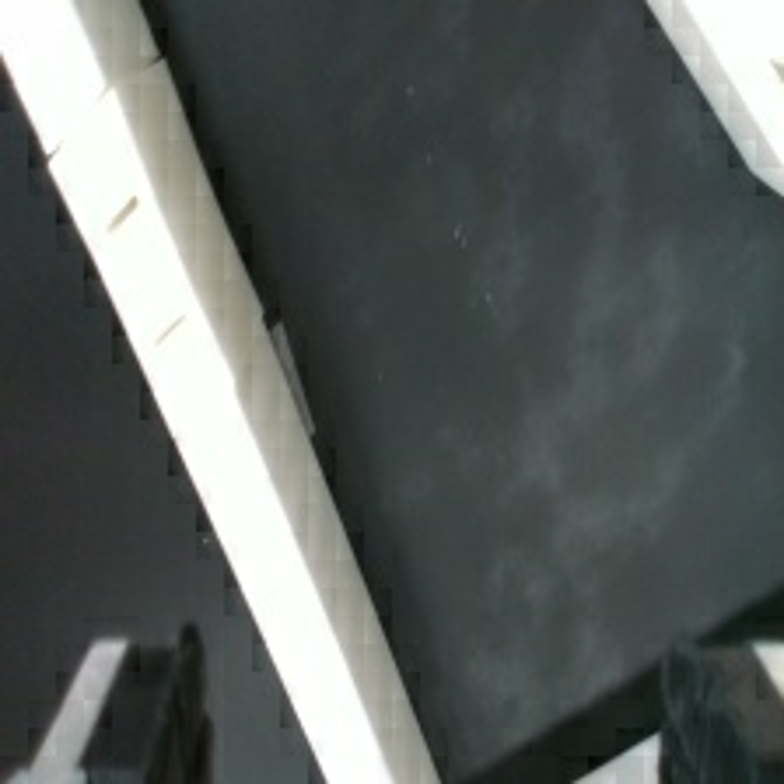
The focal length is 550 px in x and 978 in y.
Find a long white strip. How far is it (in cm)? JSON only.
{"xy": [127, 173], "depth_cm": 13.4}
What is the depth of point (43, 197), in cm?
16.6
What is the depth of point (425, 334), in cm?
17.3
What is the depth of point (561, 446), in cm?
18.1
